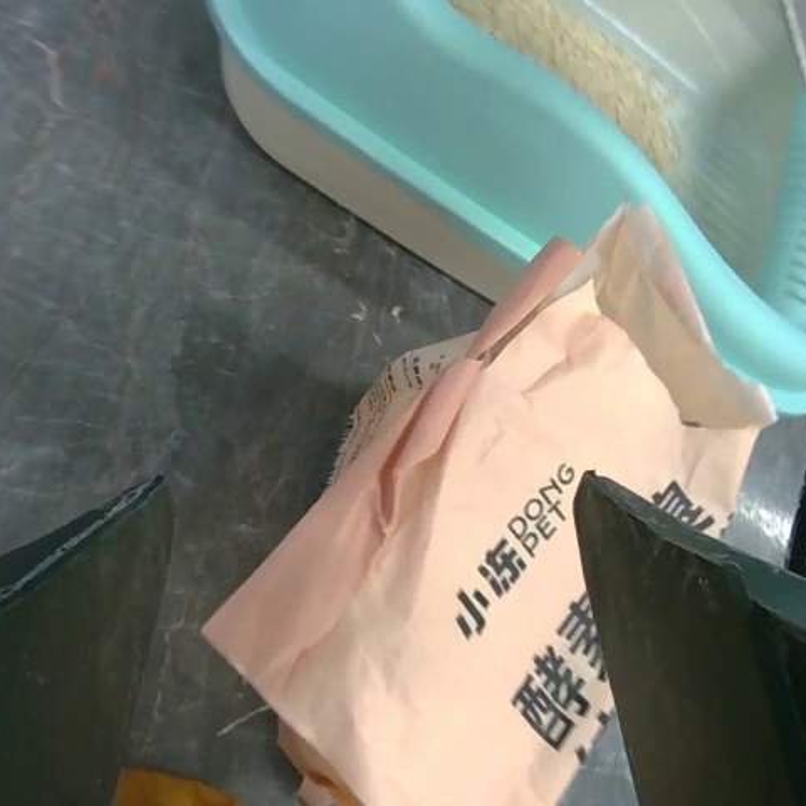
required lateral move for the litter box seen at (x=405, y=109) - right
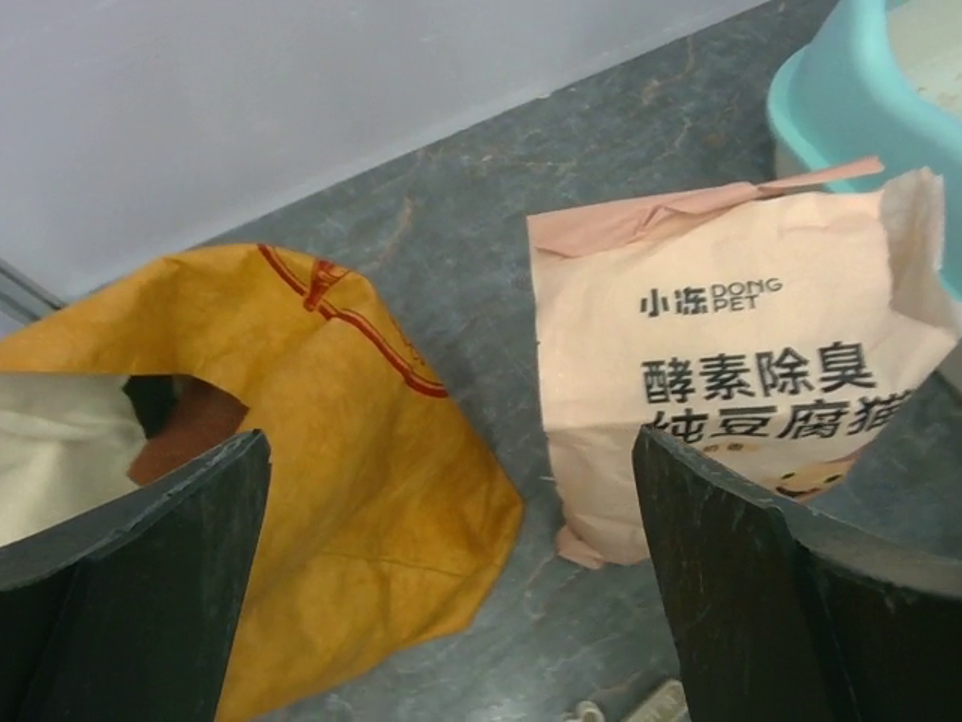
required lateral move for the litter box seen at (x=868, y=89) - right
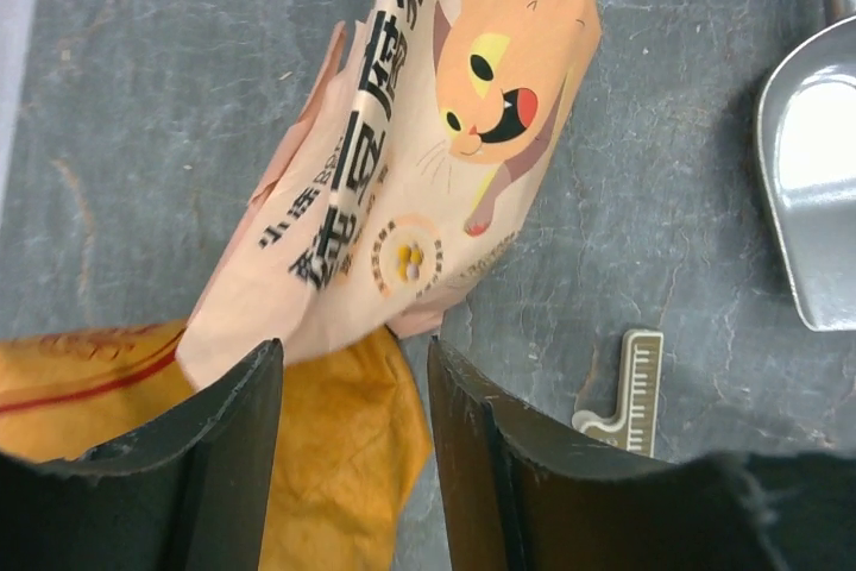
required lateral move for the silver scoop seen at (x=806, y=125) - right
